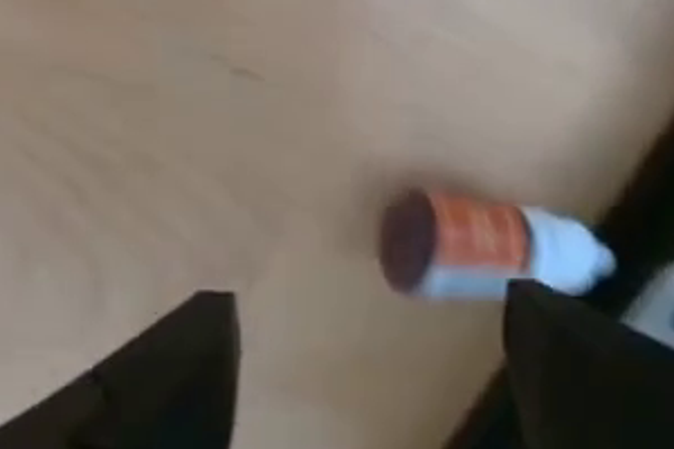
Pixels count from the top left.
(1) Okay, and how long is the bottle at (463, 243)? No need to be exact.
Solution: 43 millimeters
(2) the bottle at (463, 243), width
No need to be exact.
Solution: 16 millimeters
